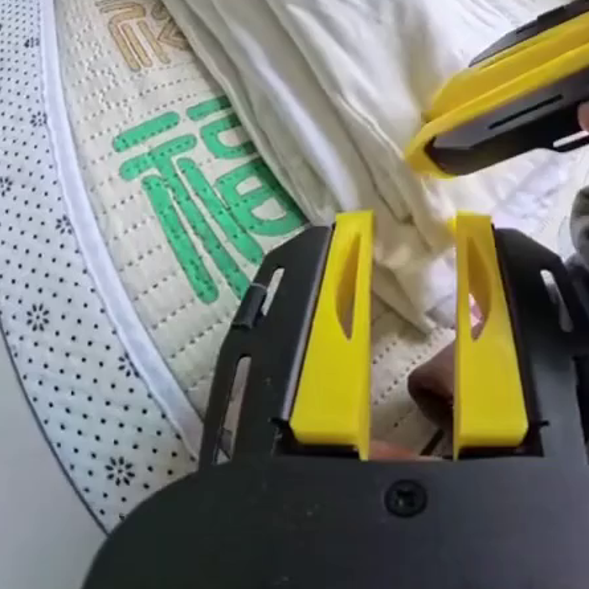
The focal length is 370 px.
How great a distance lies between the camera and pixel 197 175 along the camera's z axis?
17.0 cm

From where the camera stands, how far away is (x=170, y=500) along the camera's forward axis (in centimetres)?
6.1

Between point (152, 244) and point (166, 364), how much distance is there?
49 mm

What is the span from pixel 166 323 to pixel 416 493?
116 millimetres

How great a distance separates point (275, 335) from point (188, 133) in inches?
5.25

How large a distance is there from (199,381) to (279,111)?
12.2 centimetres

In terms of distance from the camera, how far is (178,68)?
0.185m

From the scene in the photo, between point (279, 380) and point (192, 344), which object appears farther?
point (192, 344)

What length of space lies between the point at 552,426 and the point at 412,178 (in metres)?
0.115

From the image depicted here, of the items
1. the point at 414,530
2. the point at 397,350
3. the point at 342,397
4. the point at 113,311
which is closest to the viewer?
the point at 414,530

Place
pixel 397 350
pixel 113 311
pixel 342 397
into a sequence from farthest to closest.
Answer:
1. pixel 397 350
2. pixel 113 311
3. pixel 342 397

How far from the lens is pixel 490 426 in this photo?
61mm

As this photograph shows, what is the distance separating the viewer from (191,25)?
0.624 ft

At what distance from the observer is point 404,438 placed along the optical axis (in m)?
0.155

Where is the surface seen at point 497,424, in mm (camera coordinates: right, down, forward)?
(35, 26, 61)

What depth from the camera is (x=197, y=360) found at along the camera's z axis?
0.145 meters

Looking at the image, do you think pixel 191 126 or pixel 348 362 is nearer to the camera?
pixel 348 362

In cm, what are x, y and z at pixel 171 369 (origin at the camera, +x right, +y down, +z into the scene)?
(-4.7, 2.9, 14.1)

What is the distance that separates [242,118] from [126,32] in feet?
0.332

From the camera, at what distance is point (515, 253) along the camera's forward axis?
0.285 ft

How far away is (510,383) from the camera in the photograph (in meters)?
0.065

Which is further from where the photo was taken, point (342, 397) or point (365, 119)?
point (365, 119)

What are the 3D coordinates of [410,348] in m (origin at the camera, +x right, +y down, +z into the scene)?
(0.053, 0.027, 0.169)
